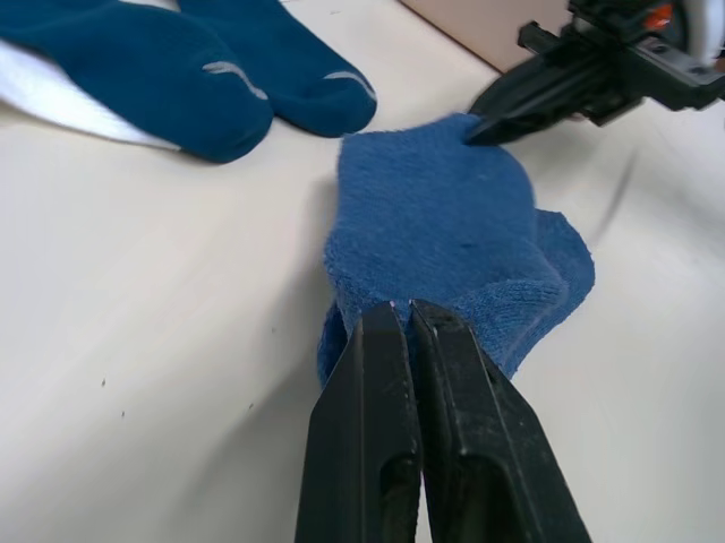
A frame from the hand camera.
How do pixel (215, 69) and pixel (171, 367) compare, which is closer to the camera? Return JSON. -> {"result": "pixel (171, 367)"}
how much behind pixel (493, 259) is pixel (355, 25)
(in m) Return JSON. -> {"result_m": 0.179}
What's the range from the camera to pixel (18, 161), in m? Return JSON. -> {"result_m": 0.173}
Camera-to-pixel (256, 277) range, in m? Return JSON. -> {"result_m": 0.173}
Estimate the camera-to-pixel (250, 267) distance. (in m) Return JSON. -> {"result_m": 0.175}
